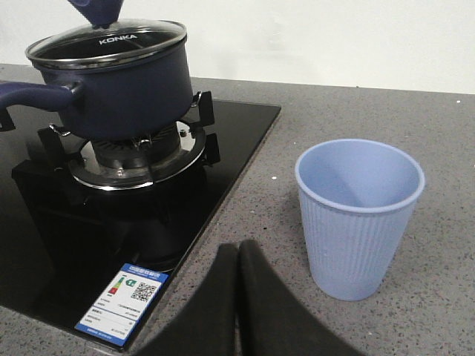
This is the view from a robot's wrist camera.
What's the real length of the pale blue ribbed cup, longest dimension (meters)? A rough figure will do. 0.12 meters
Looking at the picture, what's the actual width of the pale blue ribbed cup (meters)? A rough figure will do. 0.07 meters
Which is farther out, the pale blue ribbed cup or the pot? the pot
